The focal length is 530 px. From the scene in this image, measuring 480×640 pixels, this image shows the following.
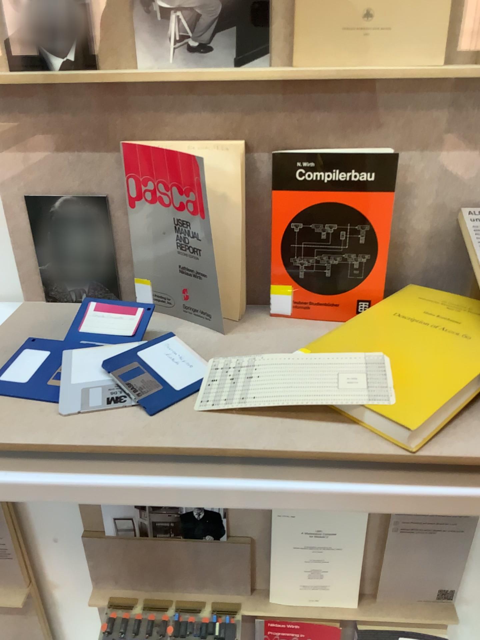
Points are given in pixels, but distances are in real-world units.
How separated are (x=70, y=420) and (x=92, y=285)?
274mm

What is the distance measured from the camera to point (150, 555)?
1020 mm

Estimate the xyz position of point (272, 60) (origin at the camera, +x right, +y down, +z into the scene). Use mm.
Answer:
(37, -281, 591)

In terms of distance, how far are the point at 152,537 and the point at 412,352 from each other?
2.28 ft

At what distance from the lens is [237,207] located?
65 cm

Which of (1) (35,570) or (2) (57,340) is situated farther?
(1) (35,570)

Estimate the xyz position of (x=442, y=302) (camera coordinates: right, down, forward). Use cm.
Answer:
(24, -1, 63)

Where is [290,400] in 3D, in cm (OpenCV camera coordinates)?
(5, 8, 51)

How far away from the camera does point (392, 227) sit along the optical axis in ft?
2.19

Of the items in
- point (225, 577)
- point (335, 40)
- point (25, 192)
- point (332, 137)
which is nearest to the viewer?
point (335, 40)

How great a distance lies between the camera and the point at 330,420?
1.62 ft

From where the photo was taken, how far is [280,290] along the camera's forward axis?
68 centimetres

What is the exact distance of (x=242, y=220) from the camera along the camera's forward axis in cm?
68

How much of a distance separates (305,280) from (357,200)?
0.38 ft

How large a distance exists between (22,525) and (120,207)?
713mm

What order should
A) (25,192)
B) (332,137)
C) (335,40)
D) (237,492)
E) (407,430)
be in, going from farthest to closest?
(25,192) → (332,137) → (335,40) → (237,492) → (407,430)

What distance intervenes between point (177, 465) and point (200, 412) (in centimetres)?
5

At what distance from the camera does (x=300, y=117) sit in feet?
2.02

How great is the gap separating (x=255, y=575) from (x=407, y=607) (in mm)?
302

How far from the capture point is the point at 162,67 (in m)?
0.60

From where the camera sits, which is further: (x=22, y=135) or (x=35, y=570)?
(x=35, y=570)

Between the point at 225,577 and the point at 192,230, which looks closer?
the point at 192,230

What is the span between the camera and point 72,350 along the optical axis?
0.58m
